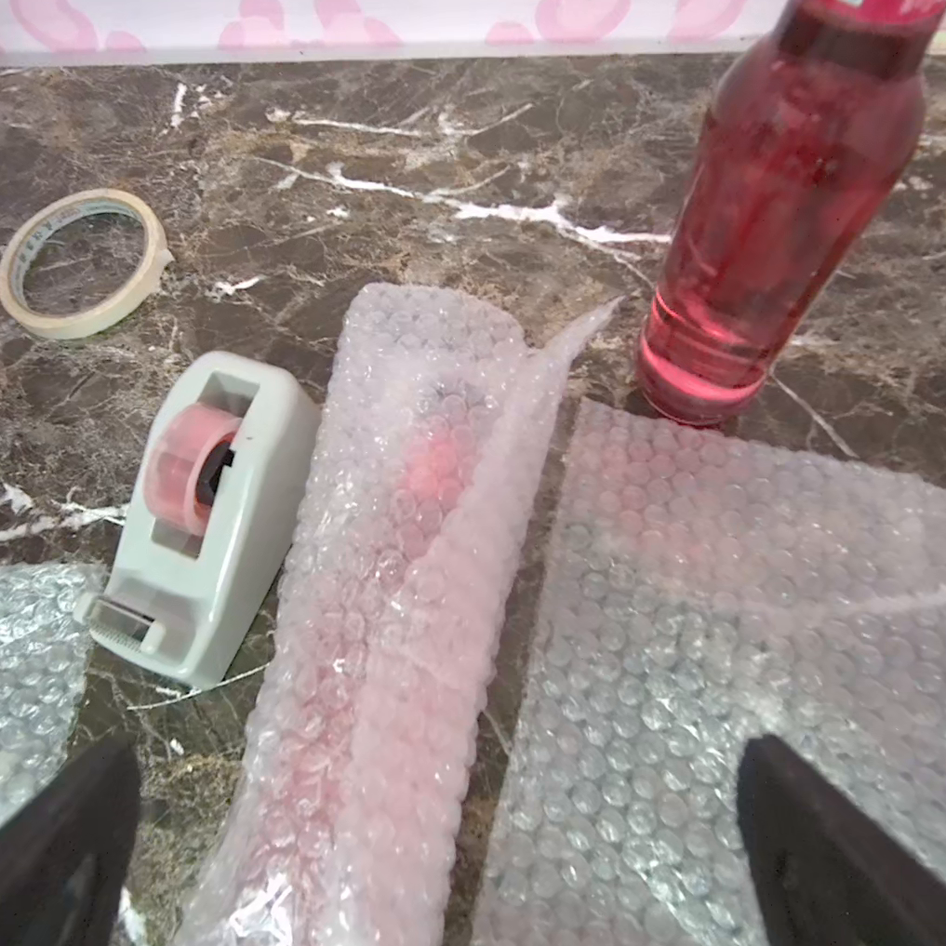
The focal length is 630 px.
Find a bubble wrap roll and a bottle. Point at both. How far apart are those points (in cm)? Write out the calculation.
Bubble wrap roll: at (324, 882), depth ≈ 16.2 cm
Bottle: at (814, 118), depth ≈ 15.4 cm
Gap in the image plane ≈ 21.9 cm
Depth gap = 16.2 - 15.4 = 0.8 cm
Distance = √(gap in the image plane² + depth gap²) = √(21.9² + 0.8²) = 21.9 cm
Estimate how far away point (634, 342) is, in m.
0.297
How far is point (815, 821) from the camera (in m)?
0.076
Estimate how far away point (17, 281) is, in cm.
35.1
